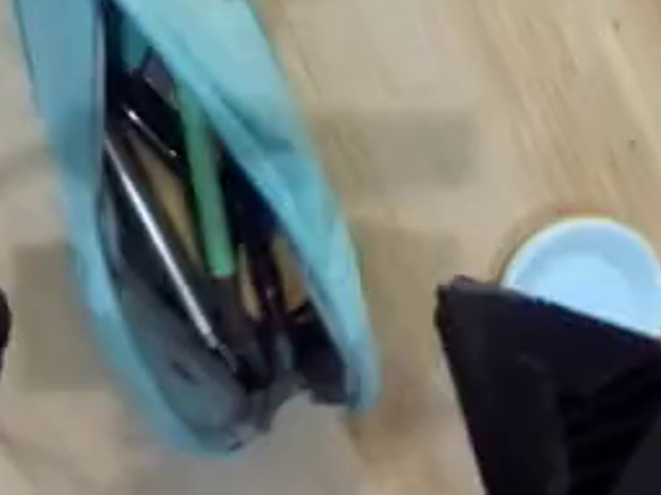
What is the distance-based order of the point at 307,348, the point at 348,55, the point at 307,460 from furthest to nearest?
the point at 307,460 → the point at 348,55 → the point at 307,348

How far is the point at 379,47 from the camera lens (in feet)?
1.347

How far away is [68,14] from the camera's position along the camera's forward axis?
0.307m

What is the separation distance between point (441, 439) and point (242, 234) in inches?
5.83

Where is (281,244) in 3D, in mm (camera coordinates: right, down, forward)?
(-20, -1, 377)

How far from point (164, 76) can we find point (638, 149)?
0.221m

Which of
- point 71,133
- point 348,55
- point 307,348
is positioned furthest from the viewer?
point 348,55

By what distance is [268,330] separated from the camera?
15.16 inches

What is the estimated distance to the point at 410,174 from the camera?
424 millimetres

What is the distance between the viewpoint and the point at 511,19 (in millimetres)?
422

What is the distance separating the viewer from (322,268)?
32.8 centimetres

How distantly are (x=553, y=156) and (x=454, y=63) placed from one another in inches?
2.47

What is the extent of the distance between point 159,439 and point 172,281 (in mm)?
87

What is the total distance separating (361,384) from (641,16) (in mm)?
215

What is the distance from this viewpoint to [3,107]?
378mm

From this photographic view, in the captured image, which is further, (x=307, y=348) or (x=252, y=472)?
(x=252, y=472)

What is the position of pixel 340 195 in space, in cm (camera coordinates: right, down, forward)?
(0.4, -2.3, 41.8)

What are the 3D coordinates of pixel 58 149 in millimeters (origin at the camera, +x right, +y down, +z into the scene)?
(-98, -36, 332)

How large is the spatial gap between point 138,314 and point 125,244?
0.035 meters

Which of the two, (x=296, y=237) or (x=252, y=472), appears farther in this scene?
(x=252, y=472)

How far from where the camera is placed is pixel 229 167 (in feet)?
1.209

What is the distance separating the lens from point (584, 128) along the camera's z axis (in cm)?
43.9

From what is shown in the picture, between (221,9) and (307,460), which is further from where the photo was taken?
(307,460)
